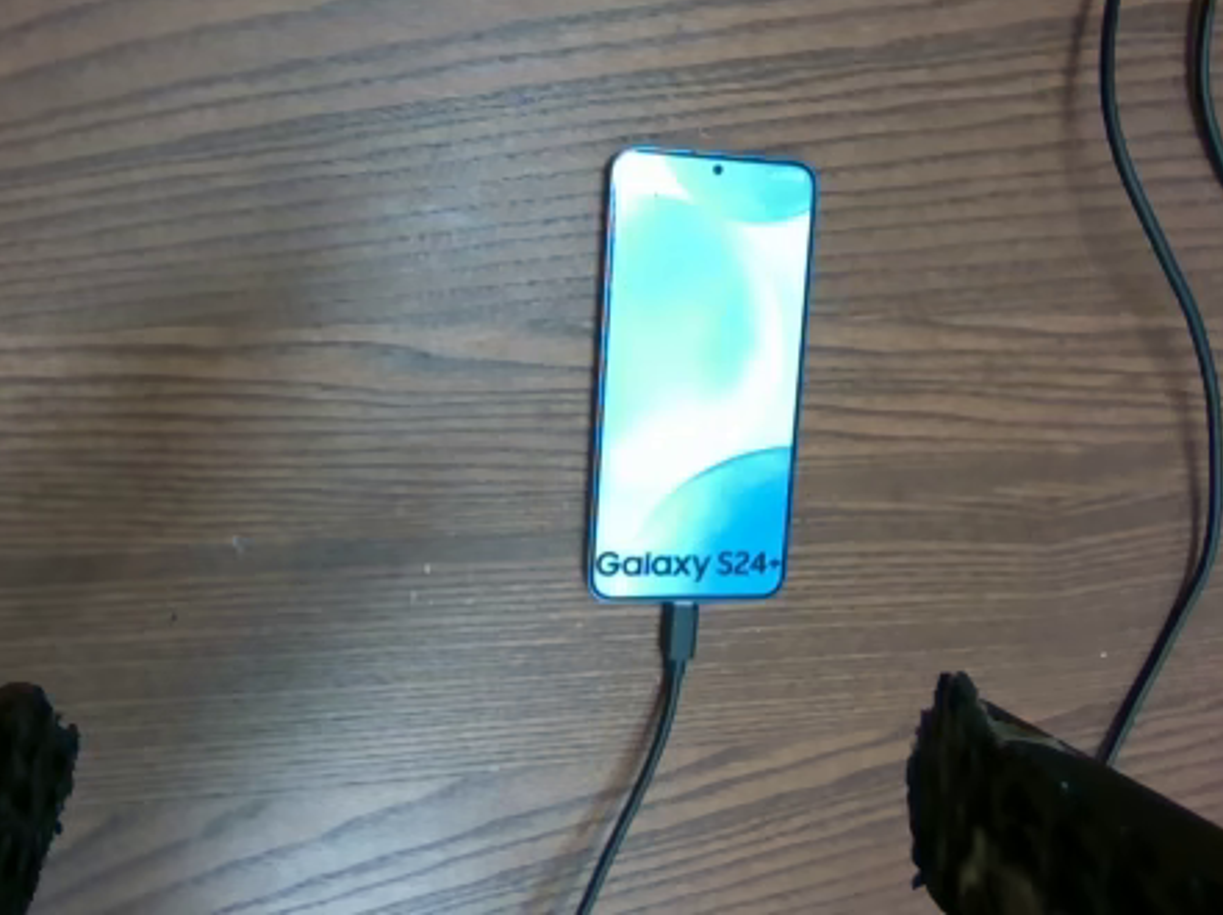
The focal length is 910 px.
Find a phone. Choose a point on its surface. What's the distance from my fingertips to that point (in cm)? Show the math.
Where the fingertips would meet: pixel (492, 737), depth: about 9.5 cm
Phone: pixel (700, 372), depth: about 31.8 cm
Ahead = object depth - fingertip depth = 31.8 - 9.5 = 22.3 cm
Right of the fingertips: about 7.1 cm
Down from the fingertips: about -5.0 cm
Total distance = sqrt(ahead^2 + right^2 + down^2) = sqrt(22.3^2 + 7.1^2 + (-5.0)^2) = 23.9 cm
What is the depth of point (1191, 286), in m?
0.361
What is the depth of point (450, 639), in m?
0.321
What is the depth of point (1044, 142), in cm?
34.1
